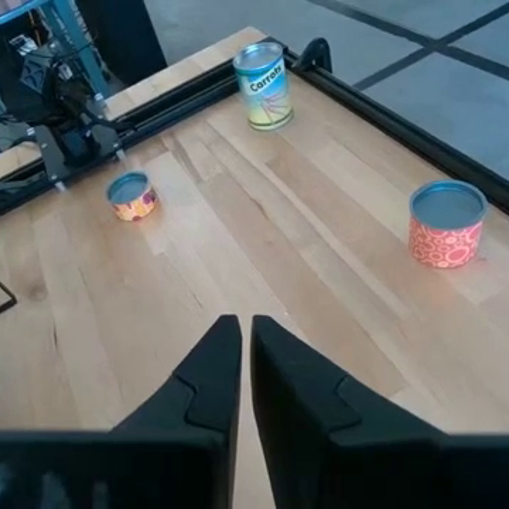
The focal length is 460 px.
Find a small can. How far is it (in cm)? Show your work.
Pixel: (130, 191)
Endpoints: (114, 206), (151, 186)
Size in the image = √((151 − 114)² + (206 − 186)²) = 42 px
Physical size ≈ 5.7 cm
Depth = focal length × physical size / size in the image = 460 × 5.7 / 42 = 62.4 cm
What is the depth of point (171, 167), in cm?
67.5
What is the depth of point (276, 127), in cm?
66.1
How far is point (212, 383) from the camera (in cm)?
6.6
